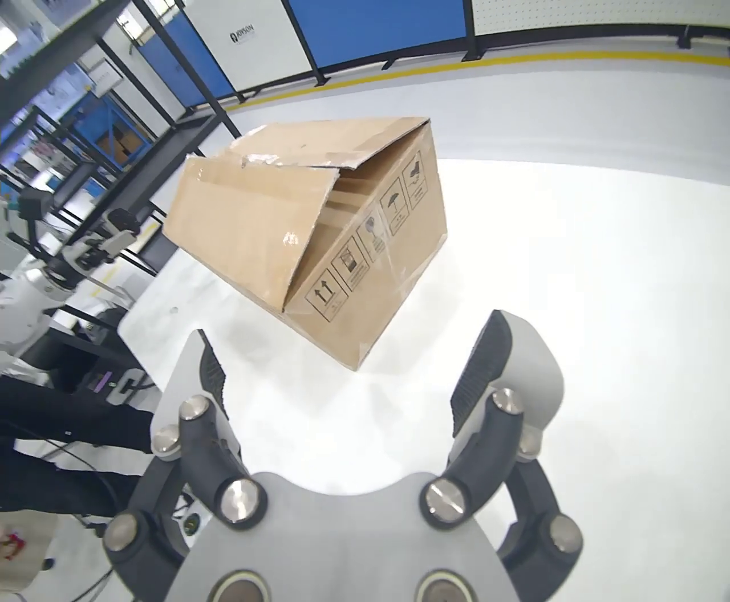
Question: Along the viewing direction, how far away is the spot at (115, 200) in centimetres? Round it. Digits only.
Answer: 77

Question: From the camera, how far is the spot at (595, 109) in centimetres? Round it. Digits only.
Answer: 121

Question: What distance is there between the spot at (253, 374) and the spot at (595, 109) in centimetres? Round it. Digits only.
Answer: 185

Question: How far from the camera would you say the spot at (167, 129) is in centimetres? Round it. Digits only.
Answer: 93

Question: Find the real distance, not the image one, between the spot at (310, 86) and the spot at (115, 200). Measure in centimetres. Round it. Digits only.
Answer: 265

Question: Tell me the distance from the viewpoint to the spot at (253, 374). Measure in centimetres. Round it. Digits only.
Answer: 41

